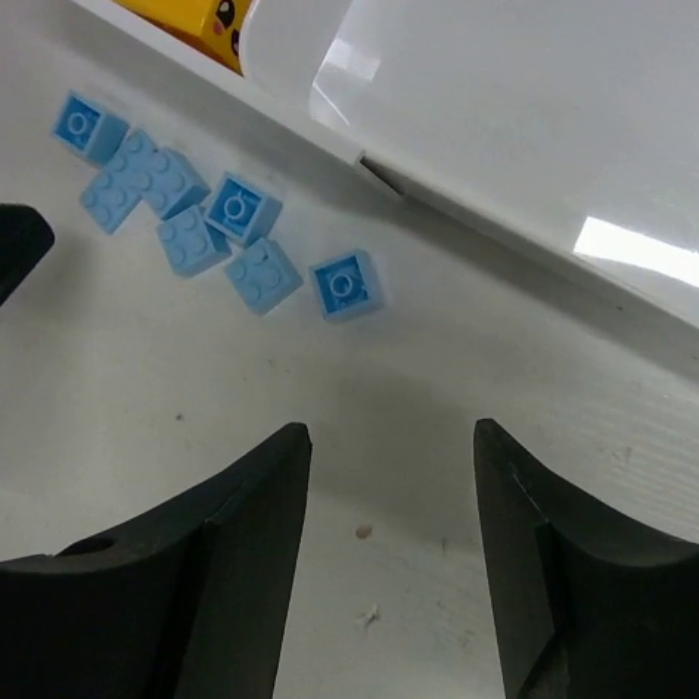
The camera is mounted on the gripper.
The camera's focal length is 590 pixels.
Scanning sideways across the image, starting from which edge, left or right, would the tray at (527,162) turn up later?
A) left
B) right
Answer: A)
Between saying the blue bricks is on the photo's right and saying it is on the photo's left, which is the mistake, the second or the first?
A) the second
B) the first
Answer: B)
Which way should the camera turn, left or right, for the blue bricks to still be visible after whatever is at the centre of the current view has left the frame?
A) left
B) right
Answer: A)
